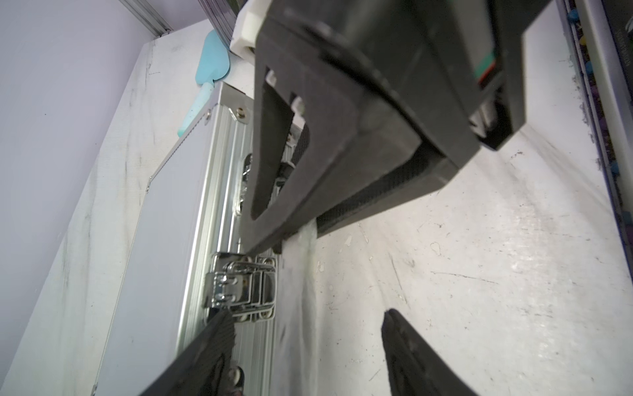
Should the jaws be shifted right to match up with the chrome latch at (240, 286)? Answer: no
how far is the chrome latch at (240, 286) in front of gripper along the direction its pointing
(in cm) Digits only. Answer: 1.2
